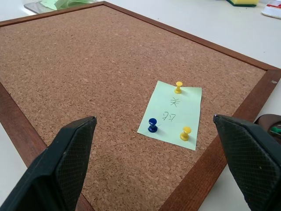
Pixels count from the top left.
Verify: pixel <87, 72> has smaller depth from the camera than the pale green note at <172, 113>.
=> no
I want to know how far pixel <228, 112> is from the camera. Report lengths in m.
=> 0.174 meters
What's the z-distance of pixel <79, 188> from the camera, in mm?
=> 75 millimeters
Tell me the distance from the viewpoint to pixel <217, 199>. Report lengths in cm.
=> 12.7 centimeters
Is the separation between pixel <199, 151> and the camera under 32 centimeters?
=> yes
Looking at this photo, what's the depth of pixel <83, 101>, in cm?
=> 17.3 centimeters
